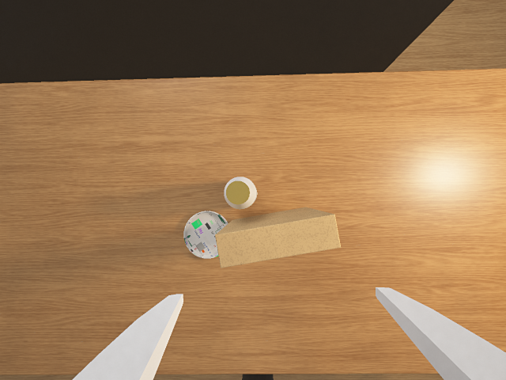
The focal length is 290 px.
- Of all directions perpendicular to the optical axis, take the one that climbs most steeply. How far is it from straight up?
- 88 deg
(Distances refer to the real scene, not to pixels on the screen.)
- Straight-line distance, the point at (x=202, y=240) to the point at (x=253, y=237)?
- 22 cm
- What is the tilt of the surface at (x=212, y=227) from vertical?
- 90 deg
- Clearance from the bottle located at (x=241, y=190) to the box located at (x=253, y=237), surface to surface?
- 2 cm
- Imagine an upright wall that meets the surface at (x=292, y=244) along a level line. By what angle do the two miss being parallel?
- 90 deg
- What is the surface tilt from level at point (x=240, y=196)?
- 0 deg
